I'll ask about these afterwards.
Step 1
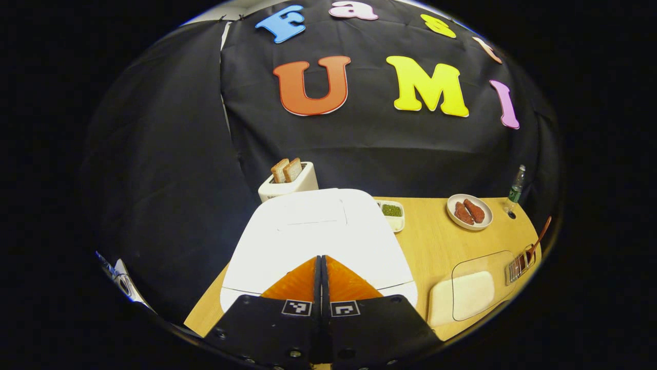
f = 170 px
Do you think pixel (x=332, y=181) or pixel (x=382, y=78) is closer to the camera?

pixel (x=382, y=78)

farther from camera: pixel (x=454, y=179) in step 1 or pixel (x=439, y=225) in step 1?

pixel (x=454, y=179) in step 1

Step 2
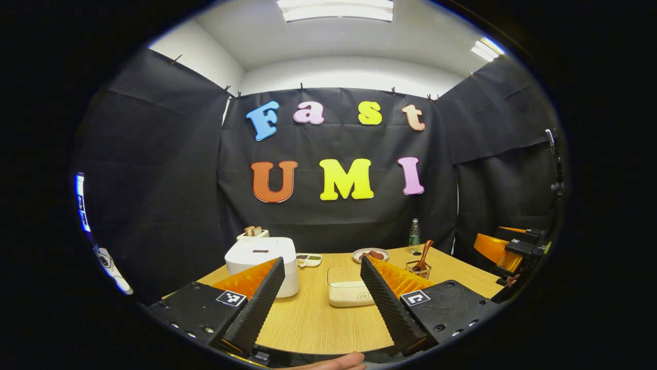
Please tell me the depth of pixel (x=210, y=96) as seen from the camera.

77.0 centimeters

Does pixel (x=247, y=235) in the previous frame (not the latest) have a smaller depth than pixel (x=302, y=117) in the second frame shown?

yes

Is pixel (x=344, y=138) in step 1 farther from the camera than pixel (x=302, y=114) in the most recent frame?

no

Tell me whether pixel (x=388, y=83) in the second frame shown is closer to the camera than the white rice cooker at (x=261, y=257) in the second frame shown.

no

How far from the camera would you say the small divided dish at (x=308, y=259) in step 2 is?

71.0 centimeters

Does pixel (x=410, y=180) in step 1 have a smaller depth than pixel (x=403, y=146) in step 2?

yes

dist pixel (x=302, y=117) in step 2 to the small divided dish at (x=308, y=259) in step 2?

100.9 centimeters

